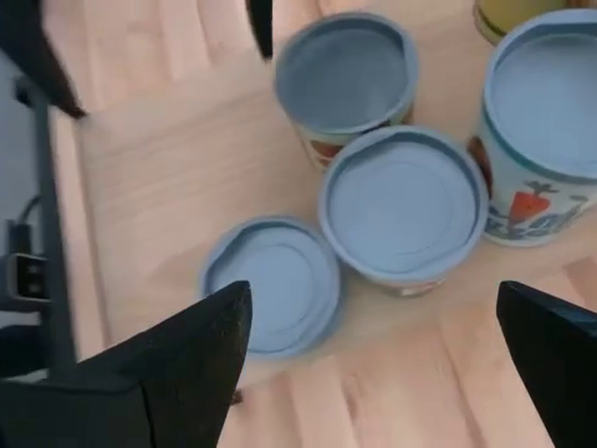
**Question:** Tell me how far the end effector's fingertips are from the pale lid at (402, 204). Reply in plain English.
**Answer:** My estimate: 60 millimeters.

